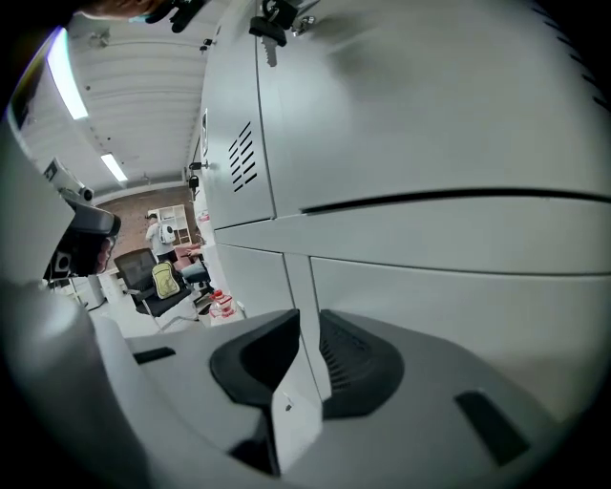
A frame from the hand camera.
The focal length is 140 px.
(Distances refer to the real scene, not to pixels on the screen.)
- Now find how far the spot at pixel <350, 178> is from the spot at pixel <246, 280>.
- Close to 8.3 in.
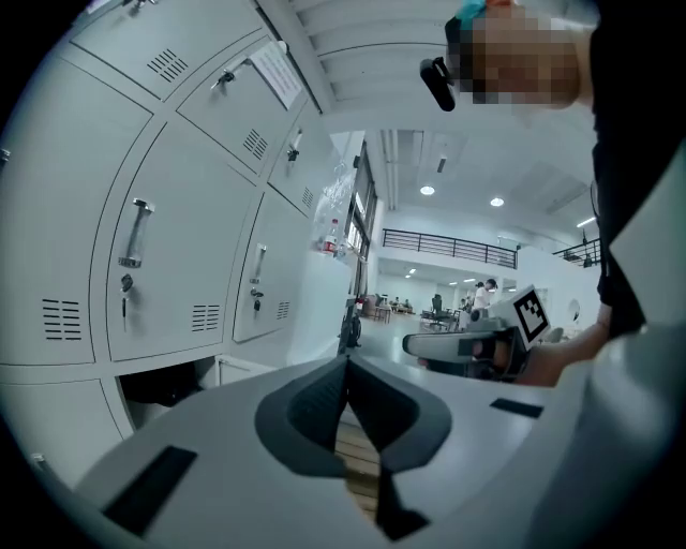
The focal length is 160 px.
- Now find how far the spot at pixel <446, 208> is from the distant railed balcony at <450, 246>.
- Close to 60.9 in.
